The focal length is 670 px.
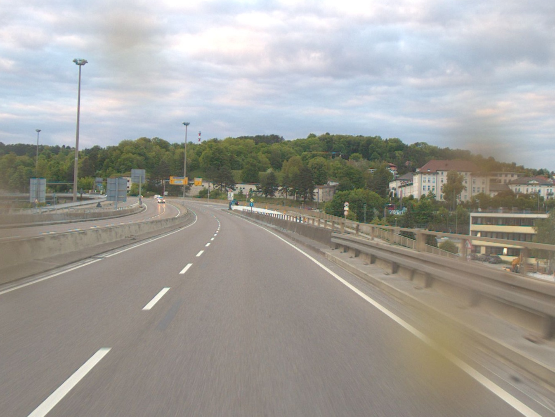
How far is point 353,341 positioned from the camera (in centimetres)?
795

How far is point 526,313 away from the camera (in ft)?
26.7

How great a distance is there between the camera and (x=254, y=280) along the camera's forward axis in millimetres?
14744

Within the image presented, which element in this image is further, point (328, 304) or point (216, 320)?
point (328, 304)

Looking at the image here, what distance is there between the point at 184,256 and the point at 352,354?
15.2m

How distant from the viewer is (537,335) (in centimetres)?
724

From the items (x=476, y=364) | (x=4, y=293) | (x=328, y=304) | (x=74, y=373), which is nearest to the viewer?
(x=74, y=373)

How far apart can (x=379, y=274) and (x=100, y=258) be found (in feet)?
32.5

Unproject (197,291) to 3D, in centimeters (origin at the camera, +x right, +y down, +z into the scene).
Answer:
(-153, 151, 1278)

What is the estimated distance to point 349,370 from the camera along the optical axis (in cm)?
646

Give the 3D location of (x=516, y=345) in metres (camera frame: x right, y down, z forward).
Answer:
(2.44, 1.34, 6.87)

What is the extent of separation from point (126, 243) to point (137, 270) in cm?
1153

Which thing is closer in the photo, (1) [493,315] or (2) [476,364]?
(2) [476,364]

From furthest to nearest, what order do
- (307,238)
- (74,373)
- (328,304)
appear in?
(307,238) → (328,304) → (74,373)

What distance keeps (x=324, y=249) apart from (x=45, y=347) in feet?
55.3

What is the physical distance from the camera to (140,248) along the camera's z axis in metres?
26.6

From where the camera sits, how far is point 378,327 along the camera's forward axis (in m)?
8.88

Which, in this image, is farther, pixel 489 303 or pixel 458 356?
pixel 489 303

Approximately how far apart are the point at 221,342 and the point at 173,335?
2.56ft

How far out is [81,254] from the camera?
2097 cm

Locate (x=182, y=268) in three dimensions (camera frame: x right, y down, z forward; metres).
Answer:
(-2.56, 1.52, 17.89)

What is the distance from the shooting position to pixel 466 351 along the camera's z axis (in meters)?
7.41

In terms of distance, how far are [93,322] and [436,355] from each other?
183 inches
